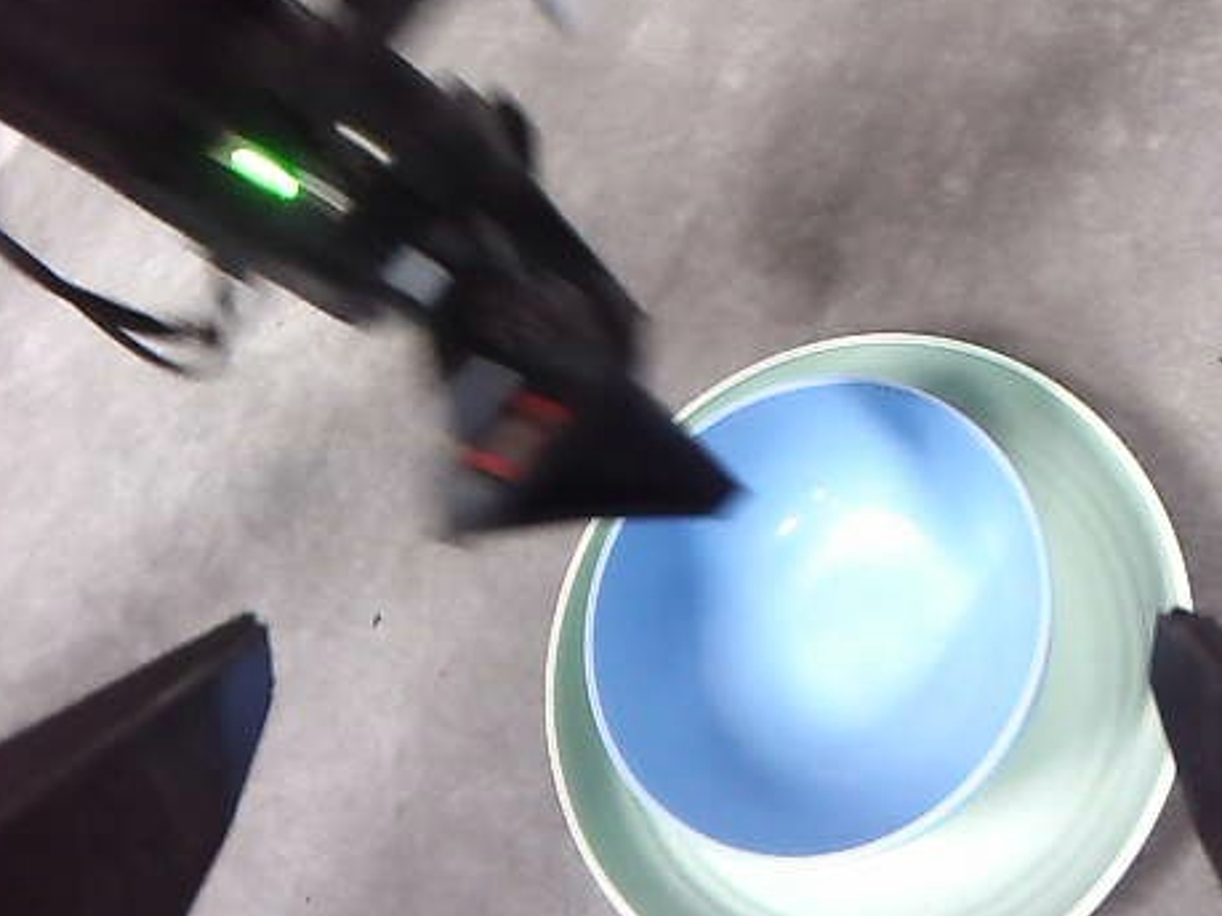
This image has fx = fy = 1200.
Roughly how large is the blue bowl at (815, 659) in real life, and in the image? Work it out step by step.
Physical span ≈ 13.3 cm
Opposite edges: (817, 382), (817, 853)
Span in the image = 853 − 382 = 471 px
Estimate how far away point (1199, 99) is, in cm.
41.4
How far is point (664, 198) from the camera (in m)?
0.50
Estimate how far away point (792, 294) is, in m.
0.45
